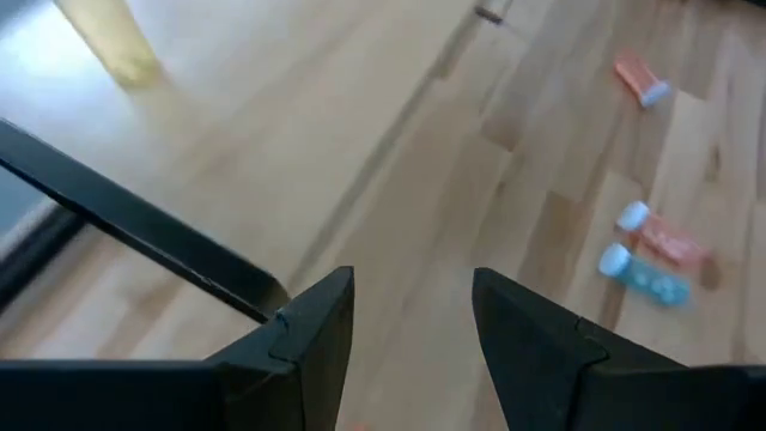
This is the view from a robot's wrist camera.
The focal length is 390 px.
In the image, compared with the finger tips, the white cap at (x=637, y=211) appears higher.
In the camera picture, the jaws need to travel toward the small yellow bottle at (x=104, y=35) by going up.
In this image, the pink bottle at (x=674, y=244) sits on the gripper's right.
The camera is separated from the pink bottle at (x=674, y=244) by 33.5 cm.
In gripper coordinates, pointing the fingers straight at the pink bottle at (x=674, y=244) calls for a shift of 24.1 cm to the right and 8.0 cm down.
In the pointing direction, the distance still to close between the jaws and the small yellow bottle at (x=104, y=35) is 9.0 cm.
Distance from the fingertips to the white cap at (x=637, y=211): 30.1 cm.
